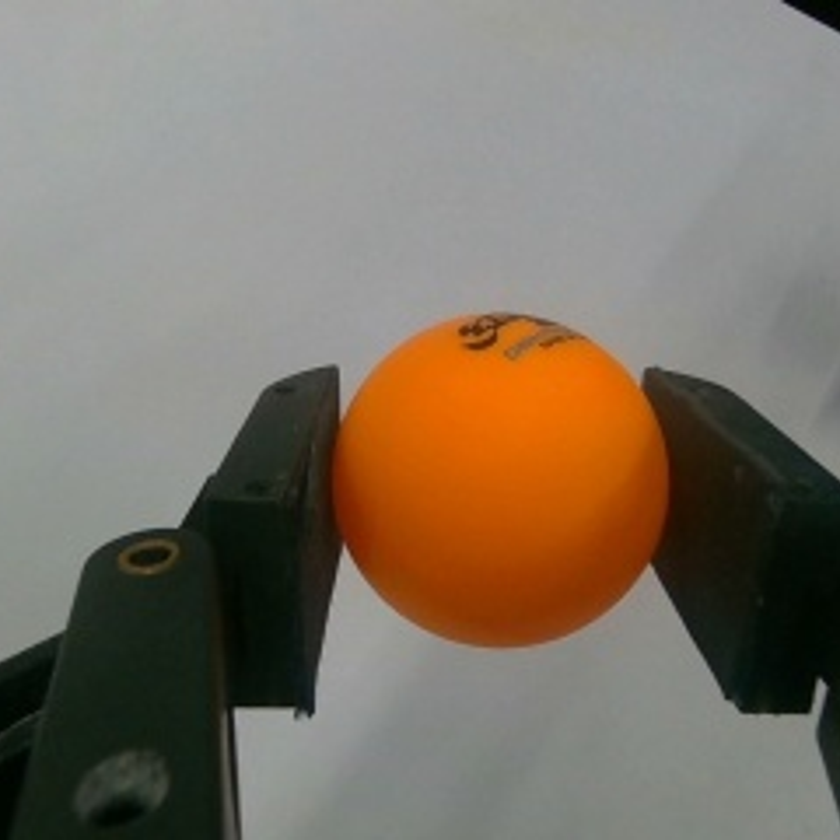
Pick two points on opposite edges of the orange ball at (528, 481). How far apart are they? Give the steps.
Actual size ~ 4.0 cm
Edge pixels: (334, 481), (666, 481)
Apparent size = 666 - 334 = 332 px
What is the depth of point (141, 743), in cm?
5.2
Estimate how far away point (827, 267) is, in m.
0.309
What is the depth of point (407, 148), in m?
0.296
